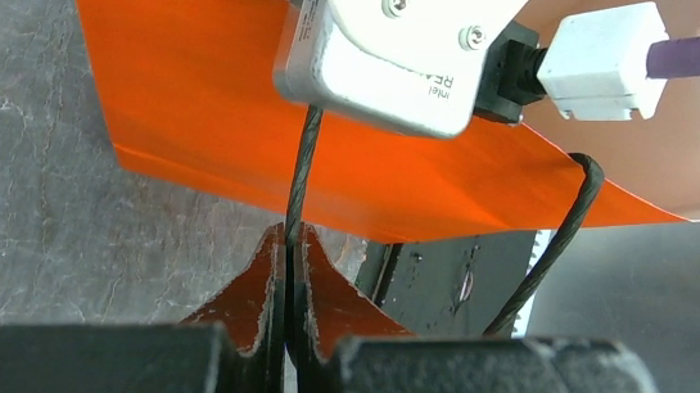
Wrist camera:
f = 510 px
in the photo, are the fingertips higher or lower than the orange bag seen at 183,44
lower
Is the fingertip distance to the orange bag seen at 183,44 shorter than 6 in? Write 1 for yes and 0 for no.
1
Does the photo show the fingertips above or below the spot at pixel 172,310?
above
